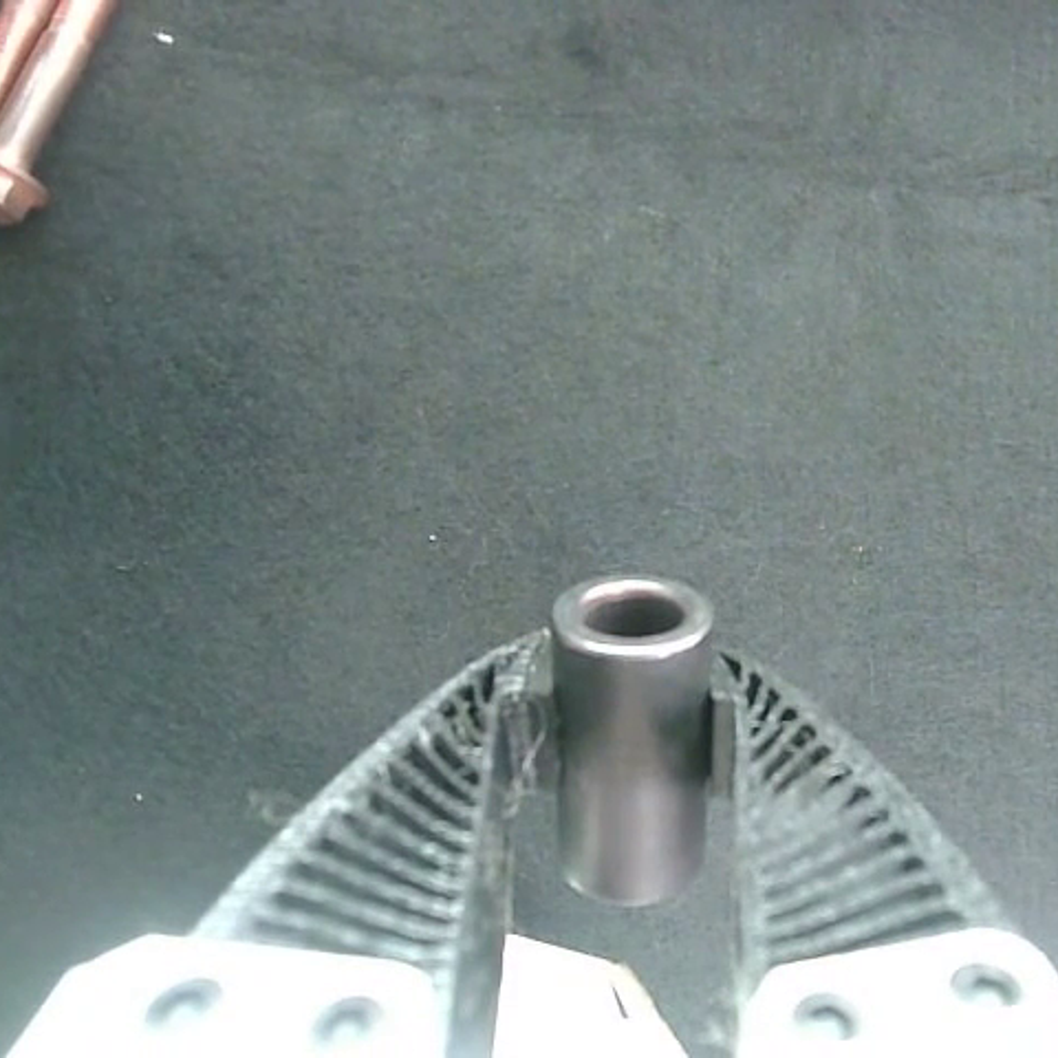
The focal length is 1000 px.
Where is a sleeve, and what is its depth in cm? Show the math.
Position in the image: (631, 772)
Edge pixels: (632, 576), (632, 904)
Apparent size = 904 - 576 = 328 px
True size ≈ 4.3 cm
Distance from the camera = focal length · true size / apparent size = 1000 · 4.3 / 328 = 13.1 cm
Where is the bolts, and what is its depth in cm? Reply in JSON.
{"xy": [3, 120], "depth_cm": 23.3}
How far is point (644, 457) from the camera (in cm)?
25.1
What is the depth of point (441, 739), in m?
0.109
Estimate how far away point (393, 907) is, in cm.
8.7
